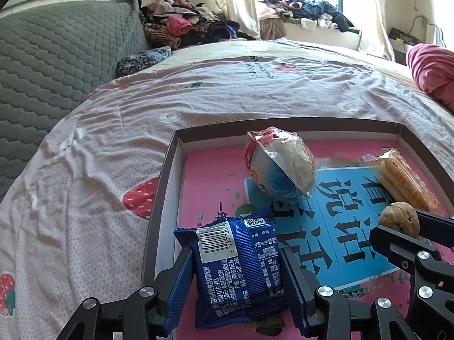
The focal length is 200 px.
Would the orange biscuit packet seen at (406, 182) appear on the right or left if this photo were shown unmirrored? right
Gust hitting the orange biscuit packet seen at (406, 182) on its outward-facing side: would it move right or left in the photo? left
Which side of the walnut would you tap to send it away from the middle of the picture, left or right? left
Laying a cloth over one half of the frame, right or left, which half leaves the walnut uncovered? left
